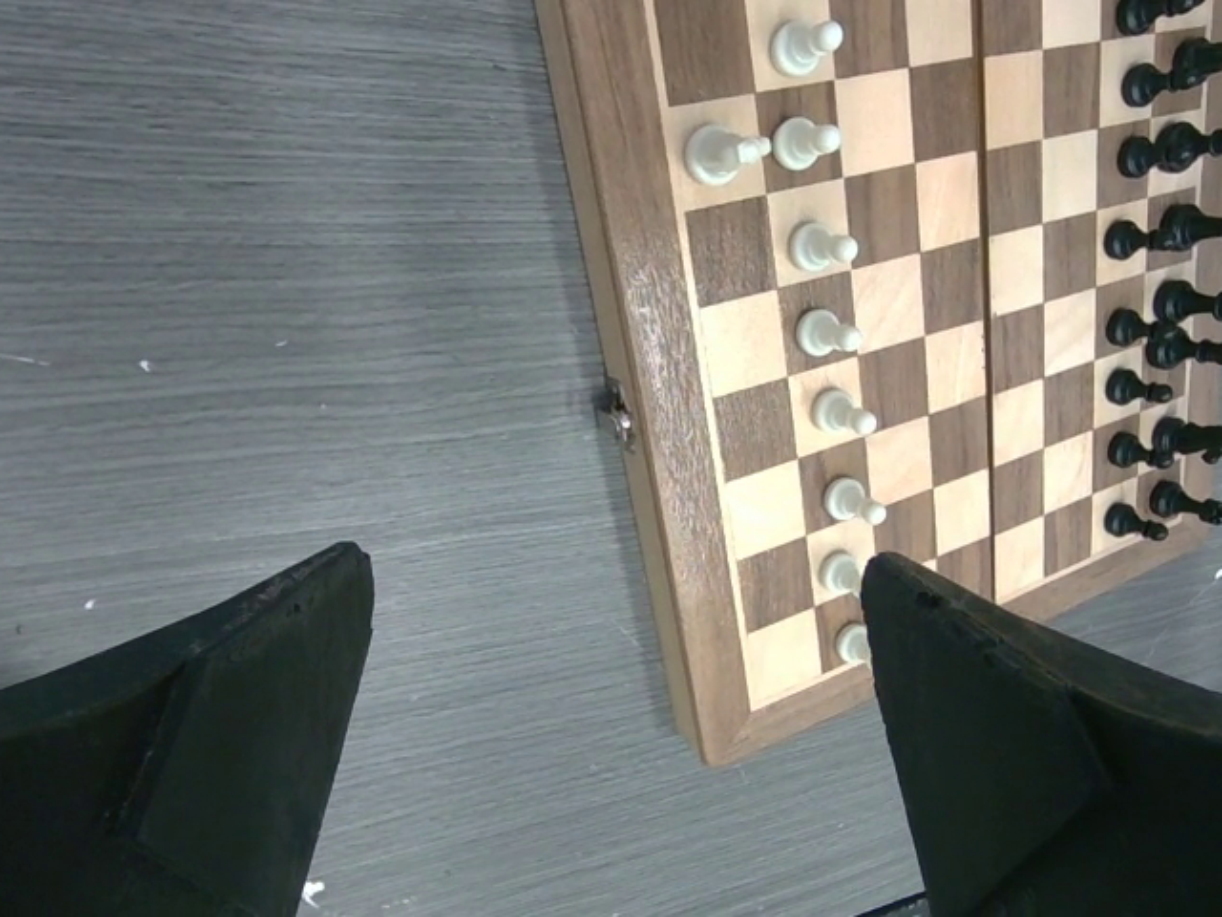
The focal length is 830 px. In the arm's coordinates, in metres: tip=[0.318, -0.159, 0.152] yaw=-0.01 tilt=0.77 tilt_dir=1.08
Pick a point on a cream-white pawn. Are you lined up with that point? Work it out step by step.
Cream-white pawn: pixel (720, 151)
Spot straight below the gripper: (451, 439)
Error right in the image ≈ 0.069 m
Error up in the image ≈ 0.087 m
Image right, in the arm's axes = (cos(yaw), sin(yaw)) = (cos(-0.01), sin(-0.01)) = (1.000, -0.010)
Image up, in the arm's axes = (-sin(yaw), cos(yaw)) = (0.010, 1.000)
Move = error right · image right + error up · image up = 0.069 · (1.000, -0.010) + 0.087 · (0.010, 1.000) = (0.070, 0.086) m
Target = tip + move = (0.318, -0.159) + (0.070, 0.086) = (0.388, -0.073) m
Length of the move = √(0.070² + 0.086²) = 0.111 m
Lined up (within 0.02 m)? 0.111 ≥ 0.02, so no
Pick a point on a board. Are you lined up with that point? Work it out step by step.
Board: pixel (963, 100)
Spot straight below the gripper: (451, 439)
Error right in the image ≈ 0.175 m
Error up in the image ≈ 0.112 m
Image right, in the arm's axes = (cos(yaw), sin(yaw)) = (cos(-0.01), sin(-0.01)) = (1.000, -0.010)
Image up, in the arm's axes = (-sin(yaw), cos(yaw)) = (0.010, 1.000)
Move = error right · image right + error up · image up = 0.175 · (1.000, -0.010) + 0.112 · (0.010, 1.000) = (0.176, 0.110) m
Target = tip + move = (0.318, -0.159) + (0.176, 0.110) = (0.494, -0.049) m
Length of the move = √(0.176² + 0.110²) = 0.208 m
Lined up (within 0.02 m)? 0.208 ≥ 0.02, so no
